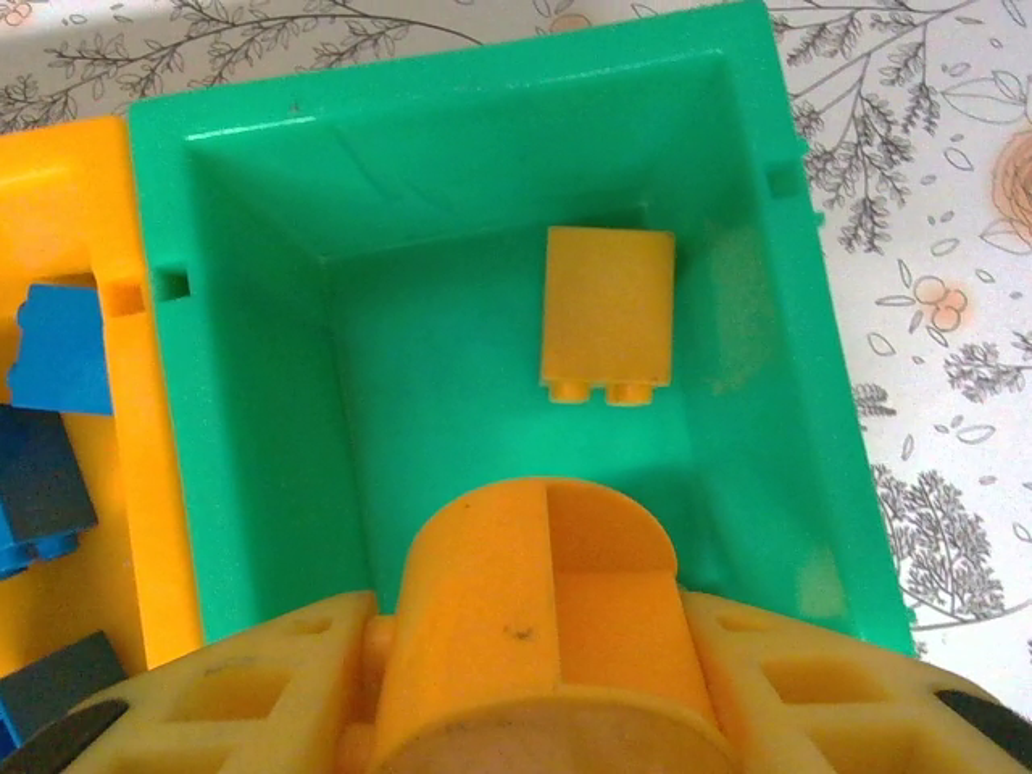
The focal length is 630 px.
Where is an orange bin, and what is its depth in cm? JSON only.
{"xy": [70, 229], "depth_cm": 13.6}
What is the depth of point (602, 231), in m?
0.156
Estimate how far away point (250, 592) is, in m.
0.108
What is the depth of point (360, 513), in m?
0.181
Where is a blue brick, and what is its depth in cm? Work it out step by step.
Position in the image: (58, 374)
Endpoints: (59, 410), (67, 287)
Apparent size = √((67 - 59)² + (410 - 287)²) = 123 px
Actual size ≈ 3.1 cm
Distance from the camera = focal length · actual size / apparent size = 630 · 3.1 / 123 = 15.9 cm
